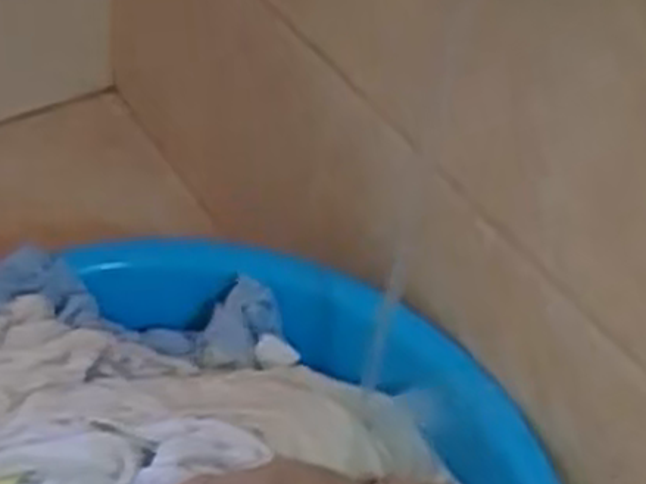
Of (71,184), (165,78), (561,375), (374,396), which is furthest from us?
(165,78)

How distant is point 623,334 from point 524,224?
8.8cm

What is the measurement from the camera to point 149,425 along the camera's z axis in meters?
0.718

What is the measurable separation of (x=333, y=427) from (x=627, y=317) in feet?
0.674

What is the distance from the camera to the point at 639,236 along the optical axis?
0.636 m

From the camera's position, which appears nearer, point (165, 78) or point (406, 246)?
point (406, 246)

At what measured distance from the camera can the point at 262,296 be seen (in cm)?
84.0

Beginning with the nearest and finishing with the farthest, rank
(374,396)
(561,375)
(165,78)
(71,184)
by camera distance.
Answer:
1. (561,375)
2. (374,396)
3. (71,184)
4. (165,78)

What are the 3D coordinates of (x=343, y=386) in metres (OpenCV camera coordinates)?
(0.014, 0.101, 0.817)

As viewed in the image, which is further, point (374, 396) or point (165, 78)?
point (165, 78)

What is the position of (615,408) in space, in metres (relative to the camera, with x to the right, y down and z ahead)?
(0.174, 0.099, 0.691)

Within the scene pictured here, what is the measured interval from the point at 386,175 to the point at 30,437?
0.973ft

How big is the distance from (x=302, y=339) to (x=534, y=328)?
0.178 meters

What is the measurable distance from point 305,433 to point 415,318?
0.367 ft

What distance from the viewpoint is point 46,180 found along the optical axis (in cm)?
114.5

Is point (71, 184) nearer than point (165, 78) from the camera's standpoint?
Yes

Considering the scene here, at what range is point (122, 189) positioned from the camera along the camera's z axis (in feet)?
3.831

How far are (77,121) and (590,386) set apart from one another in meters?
0.685

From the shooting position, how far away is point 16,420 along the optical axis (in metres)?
0.689

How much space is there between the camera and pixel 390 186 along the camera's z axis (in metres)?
0.806

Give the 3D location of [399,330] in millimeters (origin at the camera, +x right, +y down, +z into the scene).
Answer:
(52, 60, 790)

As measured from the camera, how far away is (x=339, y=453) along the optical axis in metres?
0.746

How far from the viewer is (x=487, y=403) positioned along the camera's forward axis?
0.797 meters
